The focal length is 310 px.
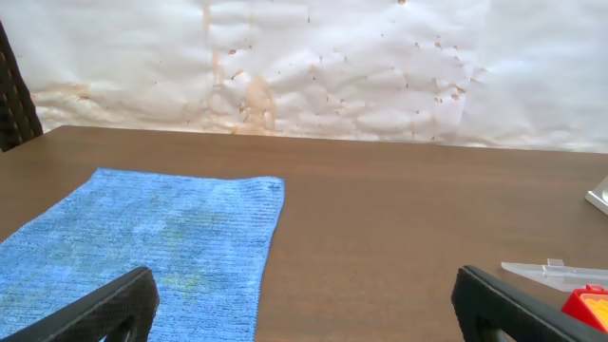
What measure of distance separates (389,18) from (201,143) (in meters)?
0.399

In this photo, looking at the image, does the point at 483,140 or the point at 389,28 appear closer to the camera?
the point at 389,28

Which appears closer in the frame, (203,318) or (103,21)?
(203,318)

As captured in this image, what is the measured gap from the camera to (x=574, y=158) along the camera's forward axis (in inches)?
22.52

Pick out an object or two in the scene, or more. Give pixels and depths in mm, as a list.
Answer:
- pale wall (332, 66): 559 mm
- cloth (143, 241): 343 mm

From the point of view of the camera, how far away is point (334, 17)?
524 millimetres

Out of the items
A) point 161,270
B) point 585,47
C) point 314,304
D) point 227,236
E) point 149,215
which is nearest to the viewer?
point 314,304

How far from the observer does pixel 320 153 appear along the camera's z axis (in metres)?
0.557

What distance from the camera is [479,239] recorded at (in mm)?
369

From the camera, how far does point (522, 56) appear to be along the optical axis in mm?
533

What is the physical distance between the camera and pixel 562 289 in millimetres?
306

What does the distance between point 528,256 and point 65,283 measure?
0.488 meters

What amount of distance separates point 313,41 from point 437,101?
0.256m

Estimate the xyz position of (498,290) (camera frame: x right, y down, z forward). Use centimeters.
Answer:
(4.9, 2.9, 7.4)

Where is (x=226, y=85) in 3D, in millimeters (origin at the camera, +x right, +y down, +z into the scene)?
(-134, -163, 582)

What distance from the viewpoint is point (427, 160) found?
1.796 feet

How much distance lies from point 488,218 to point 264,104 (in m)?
0.417

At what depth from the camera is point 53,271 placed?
301 millimetres
